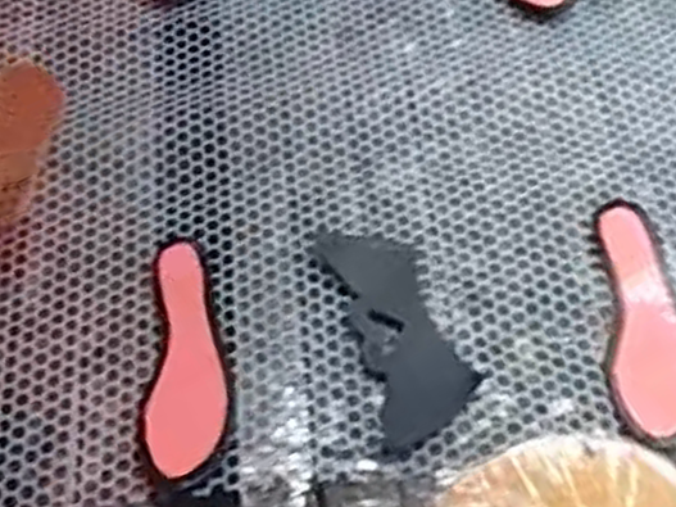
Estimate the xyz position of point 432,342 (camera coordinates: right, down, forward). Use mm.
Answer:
(82, 77, 878)

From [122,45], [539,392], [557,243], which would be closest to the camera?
[539,392]

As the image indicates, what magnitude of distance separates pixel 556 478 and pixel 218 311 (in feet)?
1.087

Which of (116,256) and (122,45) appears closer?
(116,256)

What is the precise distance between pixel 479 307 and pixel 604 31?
370 millimetres

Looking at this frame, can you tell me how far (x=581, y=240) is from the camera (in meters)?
0.941

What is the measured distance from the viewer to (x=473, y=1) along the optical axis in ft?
3.613

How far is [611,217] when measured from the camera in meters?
0.952

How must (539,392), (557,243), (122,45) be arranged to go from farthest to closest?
1. (122,45)
2. (557,243)
3. (539,392)

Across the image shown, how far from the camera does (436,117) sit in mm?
1021

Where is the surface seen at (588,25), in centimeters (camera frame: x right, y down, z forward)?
(26.7, -24.4, 108.5)

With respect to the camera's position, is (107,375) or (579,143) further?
(579,143)

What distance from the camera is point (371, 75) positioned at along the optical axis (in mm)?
1048

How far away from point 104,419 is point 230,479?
12.2cm

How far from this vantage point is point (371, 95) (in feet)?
3.386

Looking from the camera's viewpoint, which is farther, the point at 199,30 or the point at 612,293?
the point at 199,30

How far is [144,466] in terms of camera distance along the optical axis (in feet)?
2.683

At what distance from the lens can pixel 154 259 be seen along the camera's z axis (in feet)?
3.037

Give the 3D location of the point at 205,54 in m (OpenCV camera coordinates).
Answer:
(-0.141, -0.213, 1.062)

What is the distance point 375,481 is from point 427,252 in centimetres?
22.3

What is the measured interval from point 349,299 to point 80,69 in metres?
0.400

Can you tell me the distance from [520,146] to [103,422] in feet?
1.572

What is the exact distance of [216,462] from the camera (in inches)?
31.99
